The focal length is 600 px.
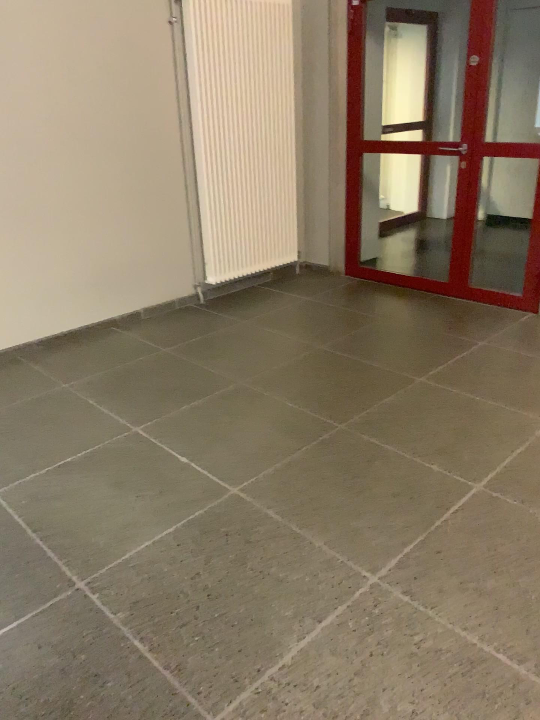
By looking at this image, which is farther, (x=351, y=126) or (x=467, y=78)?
(x=351, y=126)

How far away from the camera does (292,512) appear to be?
2.26m

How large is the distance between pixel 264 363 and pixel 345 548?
5.34 feet

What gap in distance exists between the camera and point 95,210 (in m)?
3.94

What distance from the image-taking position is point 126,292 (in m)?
4.27

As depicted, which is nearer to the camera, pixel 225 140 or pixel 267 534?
pixel 267 534

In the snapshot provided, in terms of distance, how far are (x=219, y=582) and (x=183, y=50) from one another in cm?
346

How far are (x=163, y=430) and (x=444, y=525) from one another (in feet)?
4.48

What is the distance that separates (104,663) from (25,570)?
524 millimetres

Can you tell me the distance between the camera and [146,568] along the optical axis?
2.01 metres

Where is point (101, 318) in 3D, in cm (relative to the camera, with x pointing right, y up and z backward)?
(-117, 24, -418)

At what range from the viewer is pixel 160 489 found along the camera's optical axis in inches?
95.5

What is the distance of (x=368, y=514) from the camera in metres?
2.23

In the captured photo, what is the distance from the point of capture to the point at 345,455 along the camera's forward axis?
260cm

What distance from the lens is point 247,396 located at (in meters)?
3.15

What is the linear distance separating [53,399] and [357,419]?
63.4 inches

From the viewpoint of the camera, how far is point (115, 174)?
397 centimetres

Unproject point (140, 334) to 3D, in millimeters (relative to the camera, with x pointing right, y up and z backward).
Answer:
(-868, 118, -4043)

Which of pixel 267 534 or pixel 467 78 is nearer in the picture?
pixel 267 534

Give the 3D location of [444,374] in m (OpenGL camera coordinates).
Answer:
(0.97, -0.12, -3.29)

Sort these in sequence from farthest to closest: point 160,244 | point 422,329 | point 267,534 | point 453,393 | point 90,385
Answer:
point 160,244, point 422,329, point 90,385, point 453,393, point 267,534

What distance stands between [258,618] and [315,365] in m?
1.84

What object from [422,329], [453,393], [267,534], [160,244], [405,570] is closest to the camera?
[405,570]
